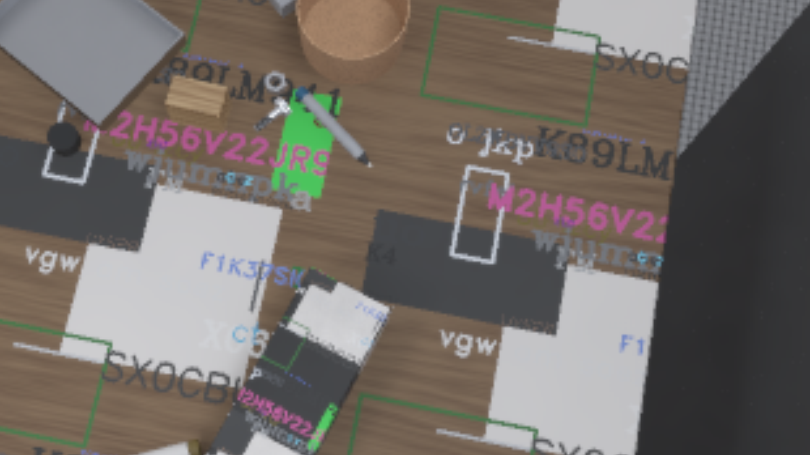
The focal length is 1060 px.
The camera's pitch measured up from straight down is 18°.
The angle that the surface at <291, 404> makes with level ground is 0°.
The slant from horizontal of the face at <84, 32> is 0°.
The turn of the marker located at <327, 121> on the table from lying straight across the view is 48°.
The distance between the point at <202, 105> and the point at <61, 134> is 141 millimeters.
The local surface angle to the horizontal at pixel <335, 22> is 0°.
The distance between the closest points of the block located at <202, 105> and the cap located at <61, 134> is 89 millimeters.
